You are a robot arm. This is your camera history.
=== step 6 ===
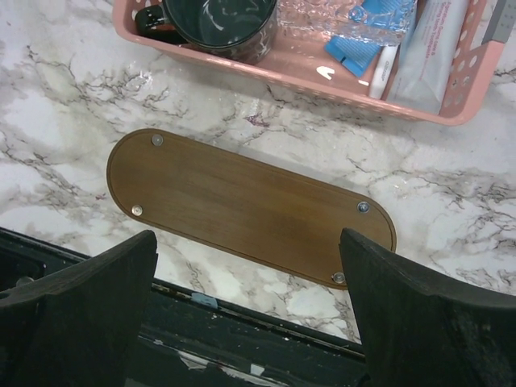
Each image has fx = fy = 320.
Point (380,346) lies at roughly 0.099 meters from the camera.
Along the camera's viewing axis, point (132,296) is 0.118 meters out.
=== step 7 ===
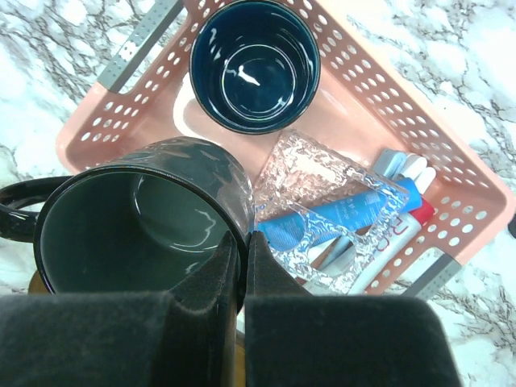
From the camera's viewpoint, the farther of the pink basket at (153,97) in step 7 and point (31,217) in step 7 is the pink basket at (153,97) in step 7.
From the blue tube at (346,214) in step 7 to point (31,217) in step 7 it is 0.211 meters.
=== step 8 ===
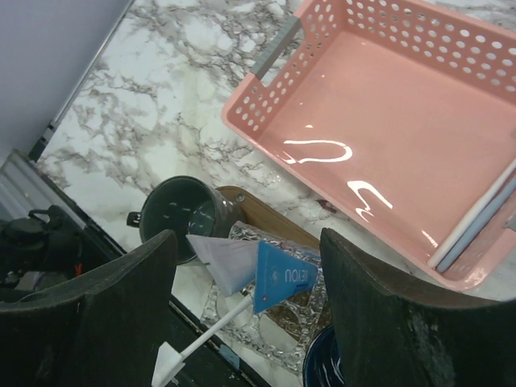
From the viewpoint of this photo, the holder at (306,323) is 0.253 meters away.
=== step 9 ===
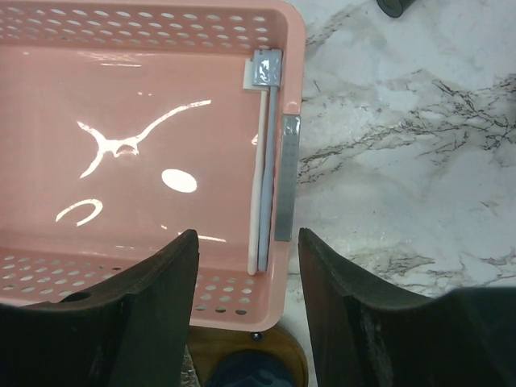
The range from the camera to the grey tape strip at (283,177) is 0.197 meters.
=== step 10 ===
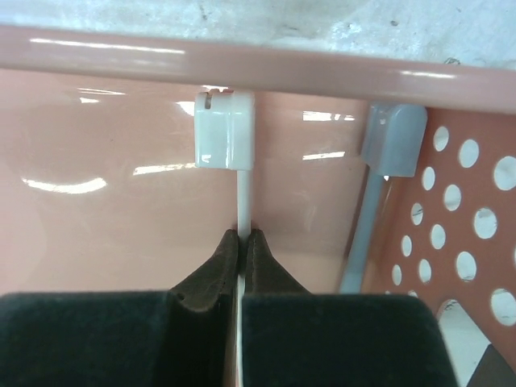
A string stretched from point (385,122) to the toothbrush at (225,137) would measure 0.056 meters.
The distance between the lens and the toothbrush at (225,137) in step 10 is 0.108 meters.
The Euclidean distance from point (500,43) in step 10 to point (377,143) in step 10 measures 0.058 meters.
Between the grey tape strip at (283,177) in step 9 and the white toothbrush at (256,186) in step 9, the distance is 0.075 meters.
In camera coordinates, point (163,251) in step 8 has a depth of 0.128 meters.
